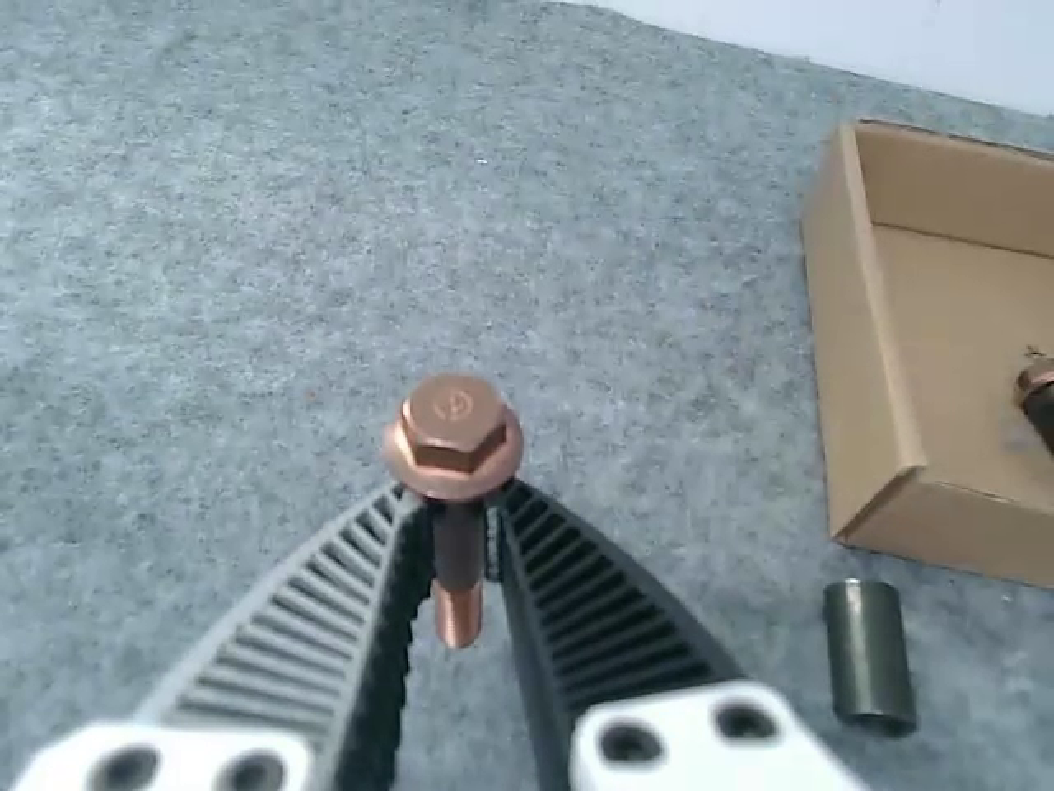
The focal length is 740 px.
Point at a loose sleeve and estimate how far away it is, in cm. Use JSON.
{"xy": [868, 653], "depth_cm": 19.0}
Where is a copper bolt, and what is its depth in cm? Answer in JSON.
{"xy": [453, 435], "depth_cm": 11.0}
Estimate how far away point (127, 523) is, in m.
0.201
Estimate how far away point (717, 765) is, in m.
0.070
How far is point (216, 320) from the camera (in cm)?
24.9
